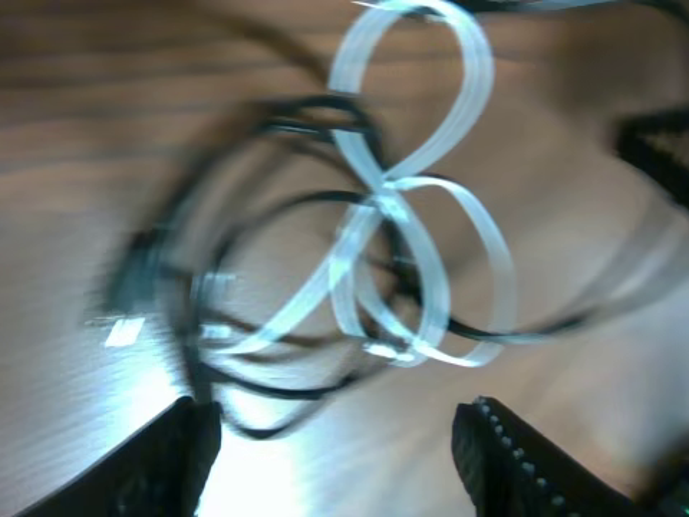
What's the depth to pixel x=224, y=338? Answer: 0.210 m.
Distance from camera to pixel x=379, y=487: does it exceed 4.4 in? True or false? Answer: True.
